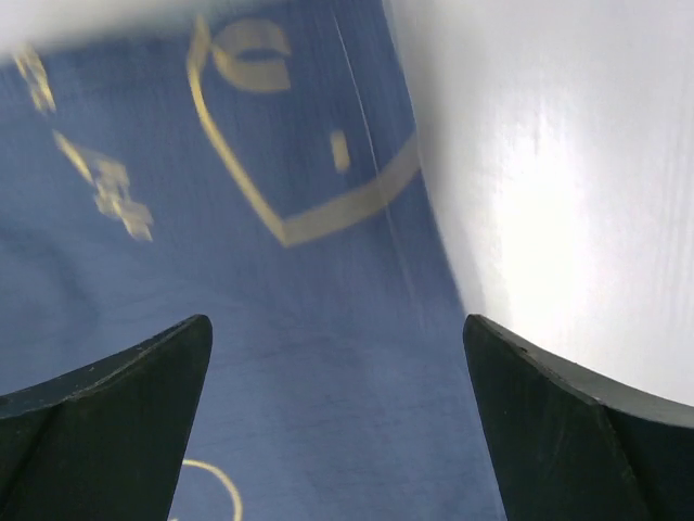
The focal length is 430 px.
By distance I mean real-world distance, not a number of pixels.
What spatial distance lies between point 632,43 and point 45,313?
376 millimetres

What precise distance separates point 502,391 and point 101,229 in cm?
24.6

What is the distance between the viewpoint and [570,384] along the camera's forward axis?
8.8 cm

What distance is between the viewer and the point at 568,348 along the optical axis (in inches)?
9.76

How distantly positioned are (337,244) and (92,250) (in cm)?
15.6

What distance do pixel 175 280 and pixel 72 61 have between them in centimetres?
12.9

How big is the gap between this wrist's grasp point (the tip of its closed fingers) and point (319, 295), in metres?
0.107

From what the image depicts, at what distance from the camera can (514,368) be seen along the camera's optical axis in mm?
107

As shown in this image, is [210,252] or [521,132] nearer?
[521,132]

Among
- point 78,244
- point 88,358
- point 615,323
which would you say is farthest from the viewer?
point 88,358

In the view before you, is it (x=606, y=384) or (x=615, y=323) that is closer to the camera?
(x=606, y=384)

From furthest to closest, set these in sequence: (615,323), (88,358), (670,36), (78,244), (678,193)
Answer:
(88,358)
(78,244)
(615,323)
(678,193)
(670,36)

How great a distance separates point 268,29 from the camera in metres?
0.198

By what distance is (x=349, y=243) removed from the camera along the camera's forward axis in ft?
0.787

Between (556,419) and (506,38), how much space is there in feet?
0.573

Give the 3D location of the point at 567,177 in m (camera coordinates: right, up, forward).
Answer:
(0.111, 0.044, 0.212)

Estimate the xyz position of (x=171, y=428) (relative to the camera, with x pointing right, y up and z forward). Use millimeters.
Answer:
(-48, -45, 115)

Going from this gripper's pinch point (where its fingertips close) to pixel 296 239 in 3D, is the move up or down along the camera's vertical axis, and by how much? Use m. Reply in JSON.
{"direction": "up", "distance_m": 0.034}

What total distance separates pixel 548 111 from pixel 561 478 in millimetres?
173

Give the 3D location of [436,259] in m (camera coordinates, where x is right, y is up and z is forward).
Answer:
(0.050, 0.002, 0.237)

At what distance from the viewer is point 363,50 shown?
19.8cm

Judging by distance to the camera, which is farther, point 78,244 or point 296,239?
point 78,244

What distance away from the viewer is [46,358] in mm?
307

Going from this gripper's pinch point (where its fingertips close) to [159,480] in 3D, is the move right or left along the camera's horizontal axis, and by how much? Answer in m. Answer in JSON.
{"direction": "left", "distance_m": 0.044}

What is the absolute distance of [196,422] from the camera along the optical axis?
31.2cm

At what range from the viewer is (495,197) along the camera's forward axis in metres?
0.221

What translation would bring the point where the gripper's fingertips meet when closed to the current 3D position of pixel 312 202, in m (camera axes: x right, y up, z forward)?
(-0.015, 0.054, 0.084)
